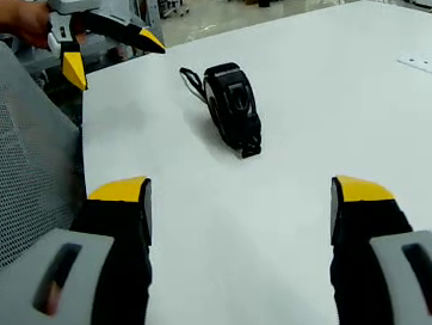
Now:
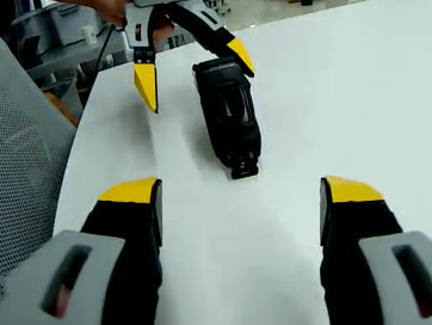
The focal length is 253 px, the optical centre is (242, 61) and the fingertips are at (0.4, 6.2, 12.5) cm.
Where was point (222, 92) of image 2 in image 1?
[234, 91]
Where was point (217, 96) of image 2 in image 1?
[230, 94]
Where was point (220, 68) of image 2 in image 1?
[228, 73]
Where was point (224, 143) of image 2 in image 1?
[234, 130]
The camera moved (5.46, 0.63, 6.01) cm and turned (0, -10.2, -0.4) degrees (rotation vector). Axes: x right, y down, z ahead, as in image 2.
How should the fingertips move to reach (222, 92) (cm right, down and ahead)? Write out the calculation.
Same point in image 1: (234, 91)
Lens distortion: small
Corrected for the turn = (234, 91) rotated by (0, 10.2, 0.4) degrees = (279, 91)
Parallax in x = 279 - 222 = 57 px
Pixels from centre = 279 - 242 = 37 px
Depth = (focal length * move right - pixels from centre * move ahead) / parallax = (253 * 5.46 - 37 * 6.01) / 57 = (1381.38 - 222.37) / 57 = 1159.01 / 57 = 20.3 cm
Right of the camera = (x - centre x) * depth / focal length = (222 - 242) * 20.3 / 253 = -1.6 cm
Down from the camera = (y - centre y) * depth / focal length = (92 - 61) * 20.3 / 253 = 2.5 cm
From the fingertips = (right, down, depth) - fingertips = (-1.6, 2.5, 20.3) - (0.4, 6.2, 12.5) = (-2.0, -3.7, 7.8) cm
Would closing now pinch that exact spot? no
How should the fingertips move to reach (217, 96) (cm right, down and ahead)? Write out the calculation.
Same point in image 1: (230, 94)
Lens distortion: small
Corrected for the turn = (230, 94) rotated by (0, 10.2, 0.4) degrees = (275, 94)
Parallax in x = 275 - 217 = 58 px
Pixels from centre = 275 - 242 = 33 px
Depth = (focal length * move right - pixels from centre * move ahead) / parallax = (253 * 5.46 - 33 * 6.01) / 58 = (1381.38 - 198.33) / 58 = 1183.05 / 58 = 20.4 cm
Right of the camera = (x - centre x) * depth / focal length = (217 - 242) * 20.4 / 253 = -2.0 cm
Down from the camera = (y - centre y) * depth / focal length = (96 - 61) * 20.4 / 253 = 2.8 cm
From the fingertips = (right, down, depth) - fingertips = (-2.0, 2.8, 20.4) - (0.4, 6.2, 12.5) = (-2.4, -3.4, 7.9) cm
Would closing now pinch that exact spot? no
